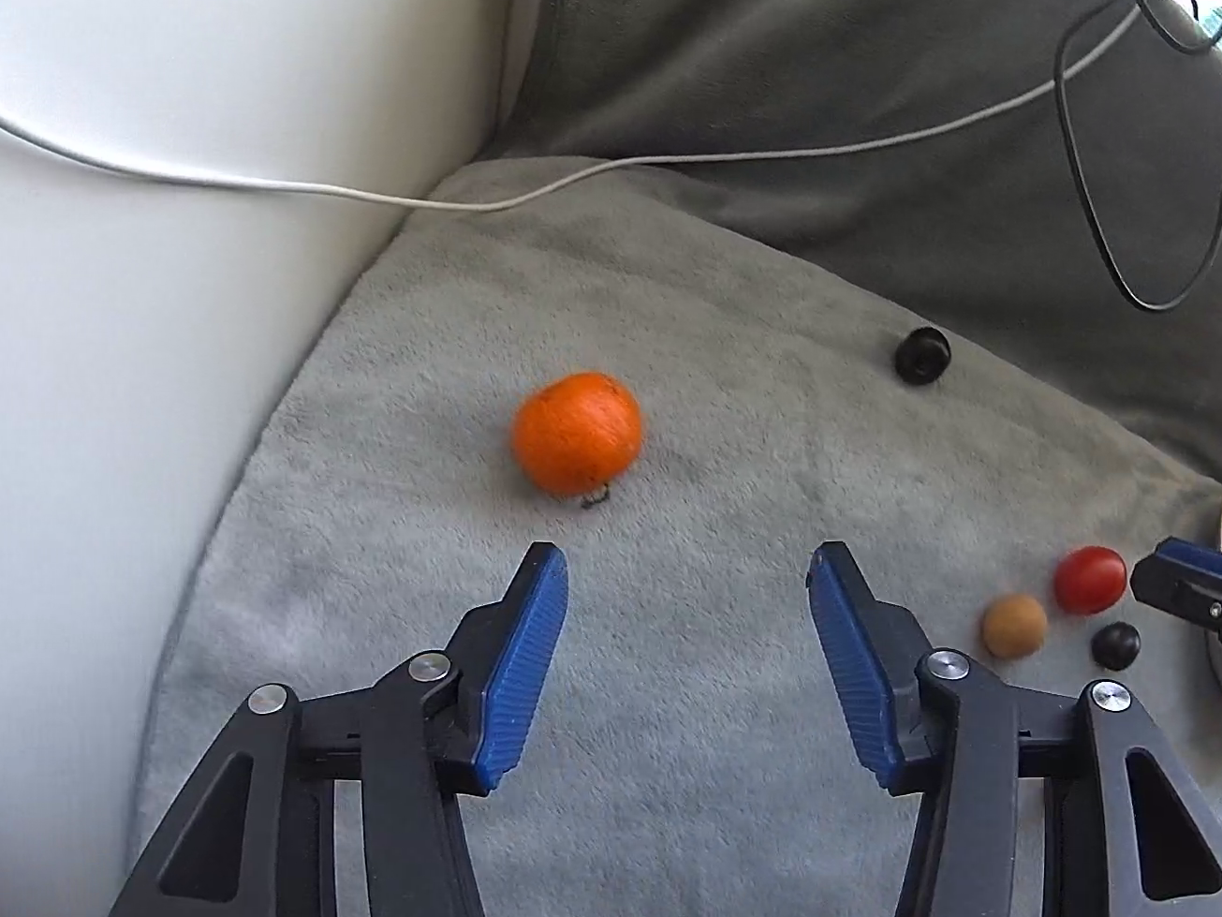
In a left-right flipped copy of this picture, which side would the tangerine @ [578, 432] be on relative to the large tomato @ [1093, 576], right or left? right
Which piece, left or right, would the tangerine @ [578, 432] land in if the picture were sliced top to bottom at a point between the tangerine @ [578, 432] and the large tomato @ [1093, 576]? left
